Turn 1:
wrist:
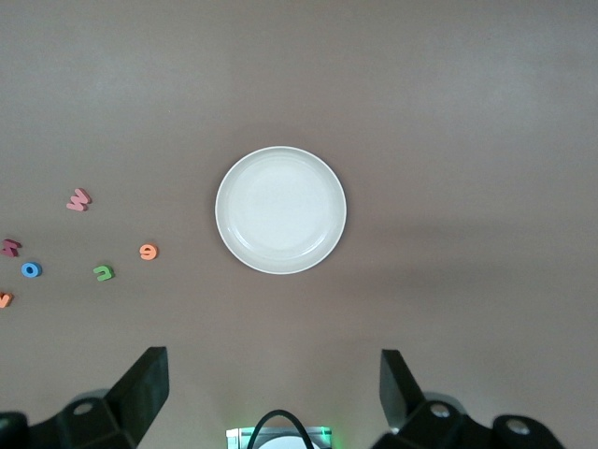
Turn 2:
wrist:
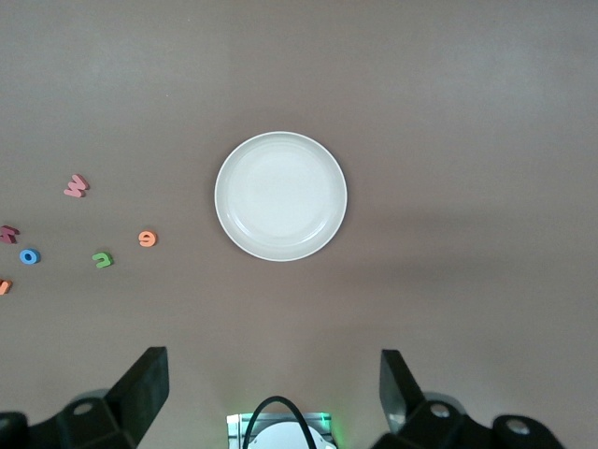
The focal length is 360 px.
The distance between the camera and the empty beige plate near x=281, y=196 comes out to 56.3 cm.
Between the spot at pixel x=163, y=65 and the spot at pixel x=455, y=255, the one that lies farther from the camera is the spot at pixel x=455, y=255.
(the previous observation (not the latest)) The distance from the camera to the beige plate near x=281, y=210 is 57.0 cm.
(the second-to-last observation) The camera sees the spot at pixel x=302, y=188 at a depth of 56.2 cm.
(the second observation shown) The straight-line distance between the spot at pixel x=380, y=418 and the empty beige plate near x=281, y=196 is 47.0 cm.
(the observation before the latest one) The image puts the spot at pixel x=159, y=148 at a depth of 54.4 cm.
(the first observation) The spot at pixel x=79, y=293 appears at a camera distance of 59.3 cm.
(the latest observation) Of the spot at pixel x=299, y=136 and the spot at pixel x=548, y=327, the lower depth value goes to the spot at pixel x=299, y=136.
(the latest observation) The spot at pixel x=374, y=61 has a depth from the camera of 52.1 cm.
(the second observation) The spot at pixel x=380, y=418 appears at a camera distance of 68.8 cm.
